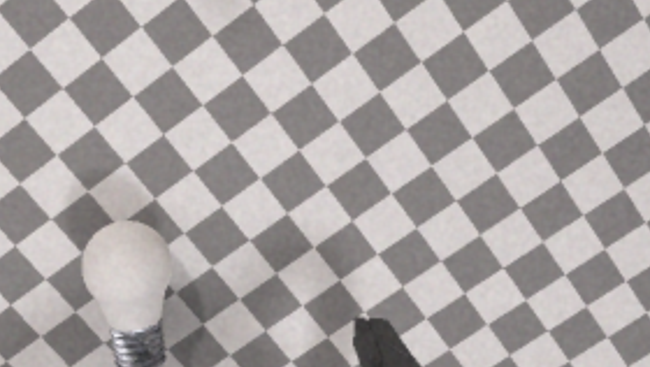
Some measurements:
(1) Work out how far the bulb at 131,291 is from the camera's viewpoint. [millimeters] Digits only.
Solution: 185
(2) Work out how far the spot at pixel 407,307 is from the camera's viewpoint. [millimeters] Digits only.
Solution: 220
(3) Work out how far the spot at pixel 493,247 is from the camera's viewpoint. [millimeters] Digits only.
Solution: 219
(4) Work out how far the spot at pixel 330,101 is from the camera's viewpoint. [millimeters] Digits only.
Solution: 200
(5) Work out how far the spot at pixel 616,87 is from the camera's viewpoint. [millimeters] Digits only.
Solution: 211
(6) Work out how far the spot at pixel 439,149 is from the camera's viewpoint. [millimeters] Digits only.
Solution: 208
